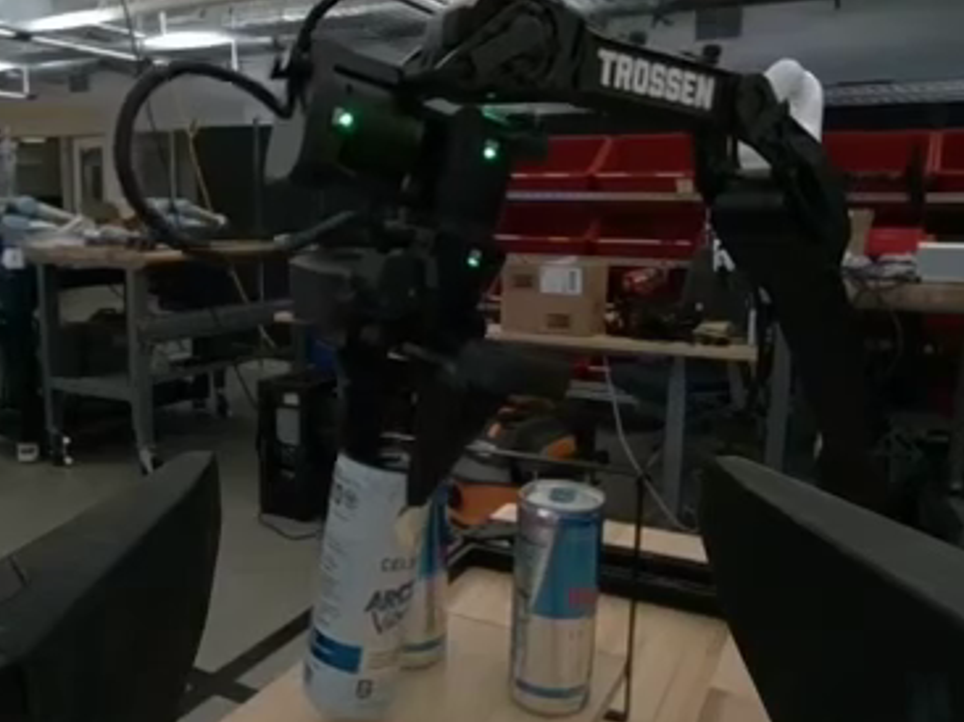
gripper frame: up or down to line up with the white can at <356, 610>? down
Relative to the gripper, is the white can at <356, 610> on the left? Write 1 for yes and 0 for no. 1
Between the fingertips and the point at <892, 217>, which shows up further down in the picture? the fingertips
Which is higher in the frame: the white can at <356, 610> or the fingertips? the fingertips
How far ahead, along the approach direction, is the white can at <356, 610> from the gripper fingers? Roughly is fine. 30 centimeters
